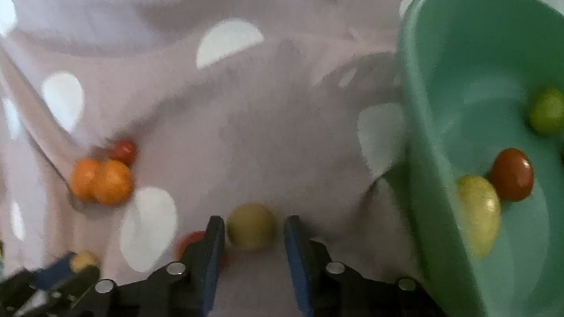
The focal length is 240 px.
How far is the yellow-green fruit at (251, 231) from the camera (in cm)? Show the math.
Physical size ≈ 2.5 cm
Opposite edges: (251, 202), (251, 251)
Size in the image = 251 − 202 = 49 px
Distance = focal length × physical size ÷ size in the image = 240 × 2.5 ÷ 49 = 12.2 cm
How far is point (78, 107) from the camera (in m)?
0.211
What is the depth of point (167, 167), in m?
0.192
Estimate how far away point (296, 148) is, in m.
0.127
